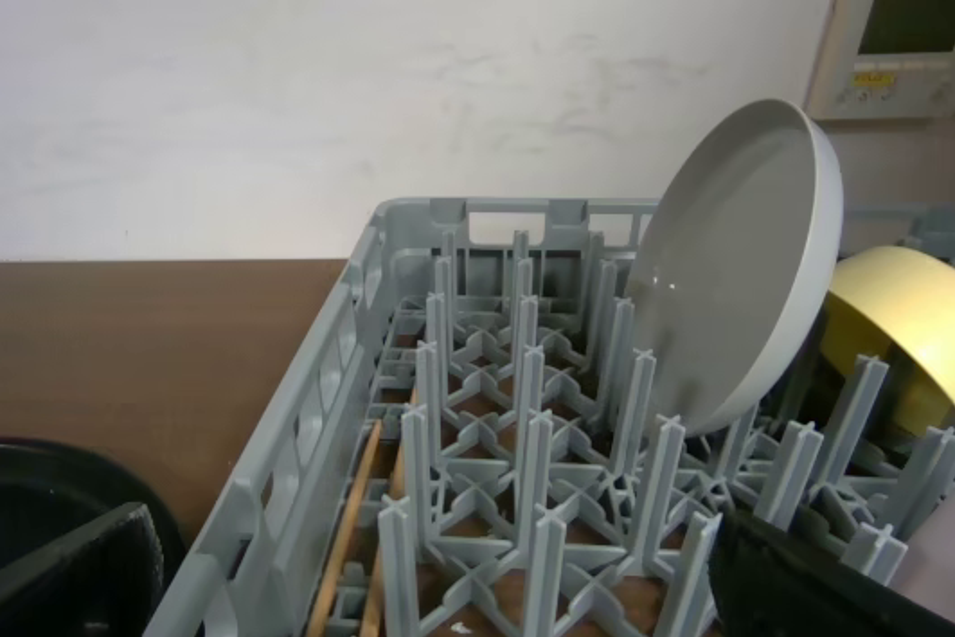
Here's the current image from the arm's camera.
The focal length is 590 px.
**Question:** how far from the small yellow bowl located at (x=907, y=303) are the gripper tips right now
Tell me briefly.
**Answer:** My estimate: 28.6 centimeters.

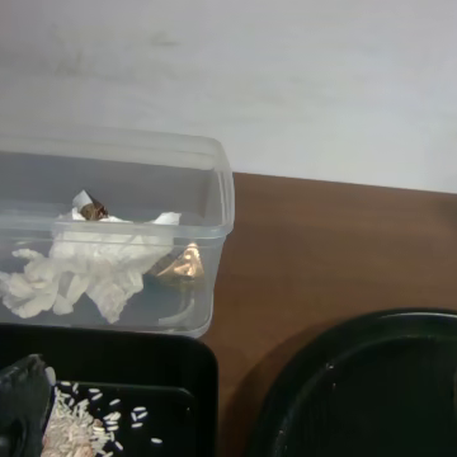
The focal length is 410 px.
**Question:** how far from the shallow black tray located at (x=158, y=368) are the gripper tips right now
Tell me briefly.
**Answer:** My estimate: 20.3 centimeters.

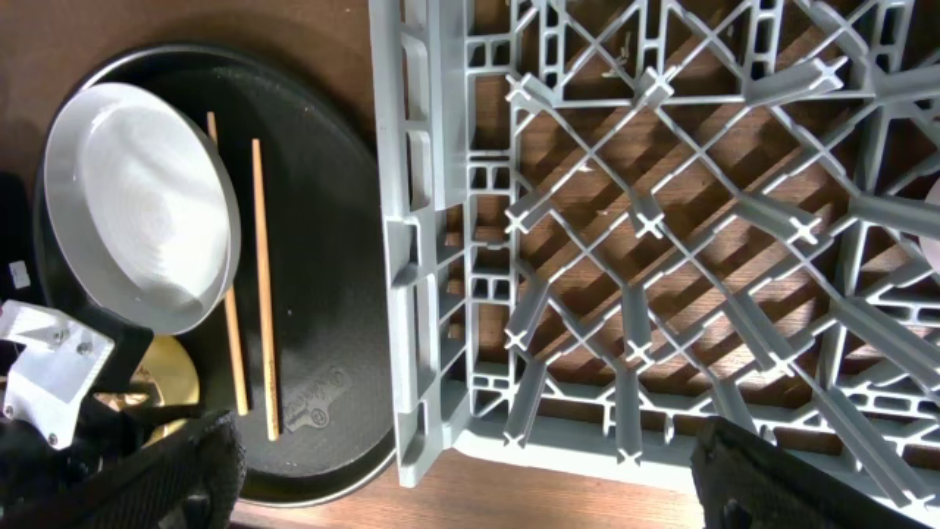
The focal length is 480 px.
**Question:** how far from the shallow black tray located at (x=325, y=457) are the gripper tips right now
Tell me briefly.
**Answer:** My estimate: 34.1 centimeters.

